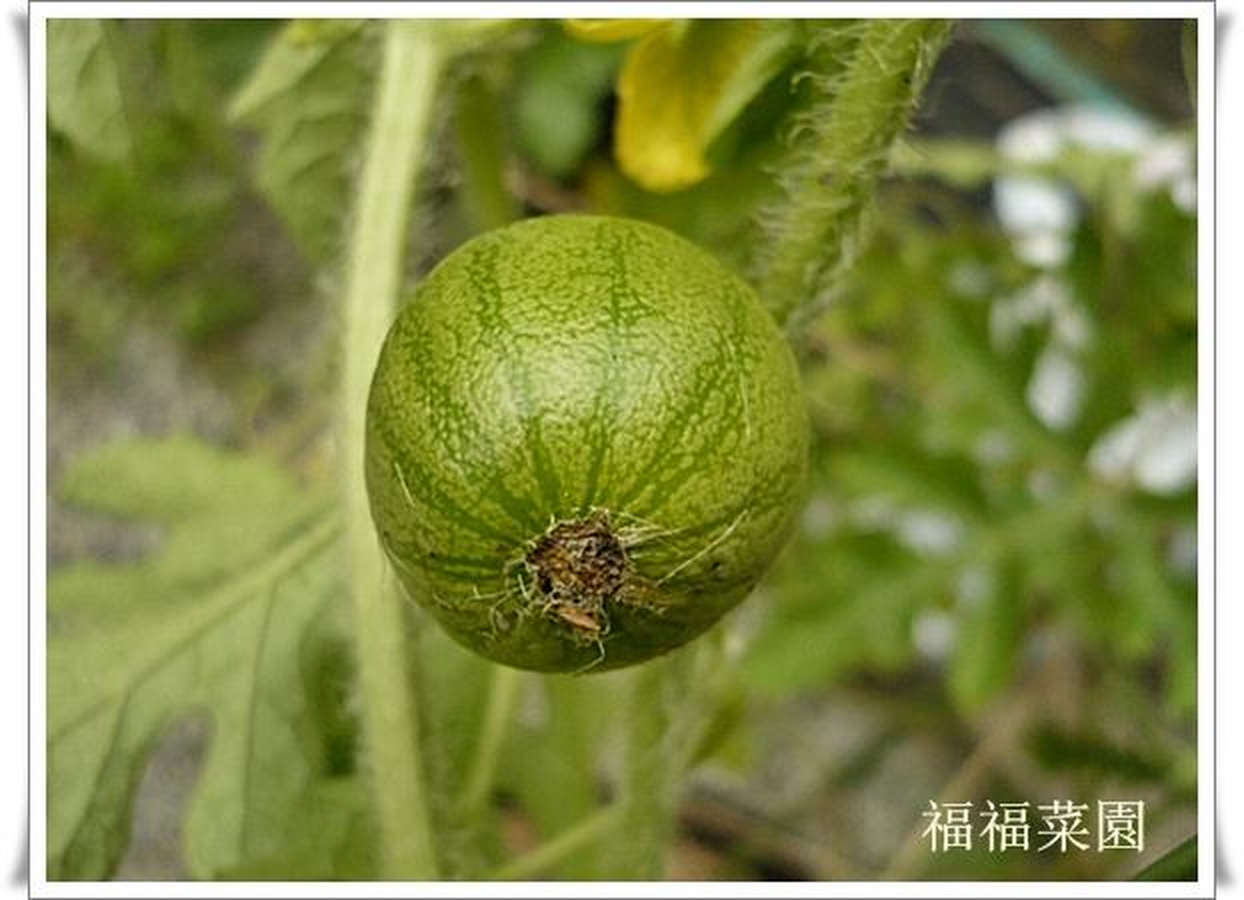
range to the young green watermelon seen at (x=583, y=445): 240 mm.
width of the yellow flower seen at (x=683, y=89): 28 mm.
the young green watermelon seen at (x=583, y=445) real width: 57 mm.
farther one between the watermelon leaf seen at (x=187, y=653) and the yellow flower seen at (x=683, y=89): The watermelon leaf.
